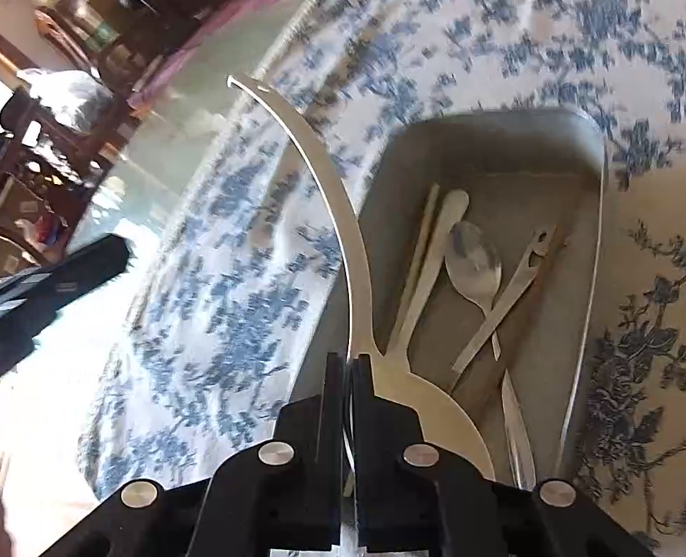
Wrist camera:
Operator: How do point (668, 541) and point (248, 340) compare, which is closer to the camera?
Robot: Point (668, 541).
Operator: In this picture, how far from the camera is the metal tray near (490, 136)?
Robot: ~226 millimeters.
Operator: What's the straight distance from the metal tray near (490, 136) over to the steel spoon near (473, 265)?
Robot: ~74 millimeters.
